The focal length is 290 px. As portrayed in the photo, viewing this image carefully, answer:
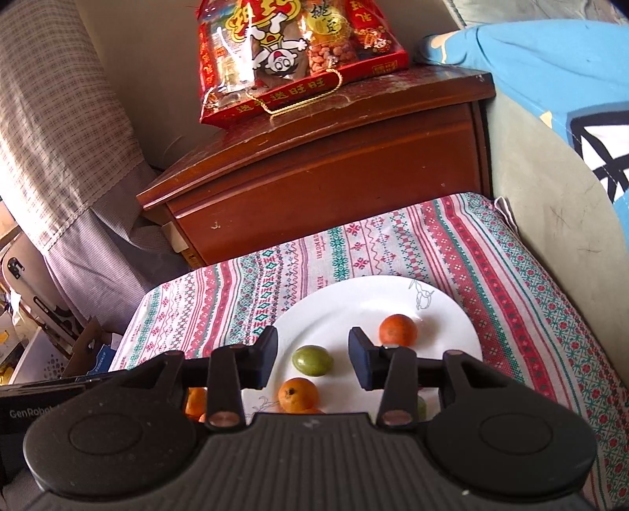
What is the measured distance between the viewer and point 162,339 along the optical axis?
371 mm

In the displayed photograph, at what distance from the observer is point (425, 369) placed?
0.282ft

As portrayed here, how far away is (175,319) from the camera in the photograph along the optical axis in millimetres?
393

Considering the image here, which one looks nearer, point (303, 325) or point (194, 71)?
point (303, 325)

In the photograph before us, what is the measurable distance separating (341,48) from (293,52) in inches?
3.16

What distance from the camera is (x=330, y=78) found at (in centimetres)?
42.4

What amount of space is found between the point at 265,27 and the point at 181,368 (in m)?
0.515

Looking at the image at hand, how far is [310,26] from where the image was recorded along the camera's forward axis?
1.181 feet

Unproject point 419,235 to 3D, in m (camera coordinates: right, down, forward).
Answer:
(0.130, -0.035, 0.333)

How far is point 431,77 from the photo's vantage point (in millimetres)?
272

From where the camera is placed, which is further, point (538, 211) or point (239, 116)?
point (239, 116)

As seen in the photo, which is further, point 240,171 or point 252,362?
point 240,171

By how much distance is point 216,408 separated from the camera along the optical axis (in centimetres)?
6.0

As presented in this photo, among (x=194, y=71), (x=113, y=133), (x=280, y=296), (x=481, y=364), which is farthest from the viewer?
(x=194, y=71)

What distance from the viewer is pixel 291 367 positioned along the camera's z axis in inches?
10.21

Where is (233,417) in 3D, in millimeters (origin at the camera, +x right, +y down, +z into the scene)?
(-17, 34, 58)

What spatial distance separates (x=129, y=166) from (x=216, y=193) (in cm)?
37.5

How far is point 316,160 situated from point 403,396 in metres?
0.309

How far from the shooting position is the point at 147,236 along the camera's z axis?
56.4cm

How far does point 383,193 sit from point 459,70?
198 millimetres

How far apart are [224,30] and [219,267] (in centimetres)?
43.6

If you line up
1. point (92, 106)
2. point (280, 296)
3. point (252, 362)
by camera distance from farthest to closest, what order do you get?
point (92, 106) → point (280, 296) → point (252, 362)

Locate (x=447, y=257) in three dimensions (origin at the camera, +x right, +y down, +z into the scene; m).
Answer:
(0.144, -0.007, 0.287)
